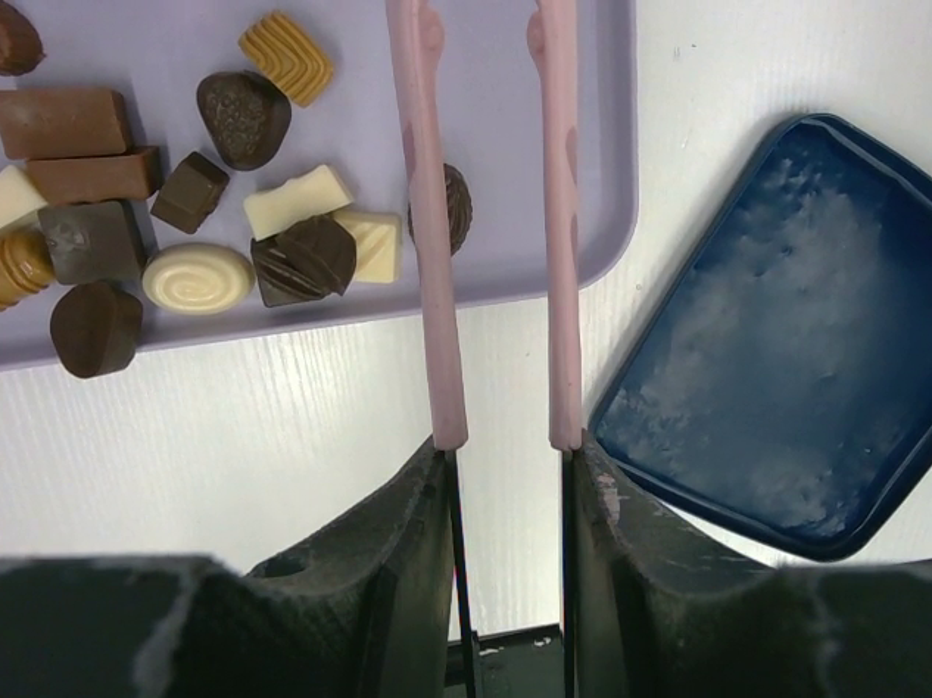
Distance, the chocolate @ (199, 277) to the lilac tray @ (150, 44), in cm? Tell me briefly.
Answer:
Measured point to point, the chocolate @ (199, 277) and the lilac tray @ (150, 44) are 8.0 cm apart.
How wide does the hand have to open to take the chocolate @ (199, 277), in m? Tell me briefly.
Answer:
For the chocolate @ (199, 277), the width is 0.026 m.
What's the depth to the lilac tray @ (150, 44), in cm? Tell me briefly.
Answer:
The z-distance from the camera to the lilac tray @ (150, 44) is 21.5 cm.
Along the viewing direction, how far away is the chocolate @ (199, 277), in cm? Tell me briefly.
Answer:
The distance from the camera to the chocolate @ (199, 277) is 23.3 cm.
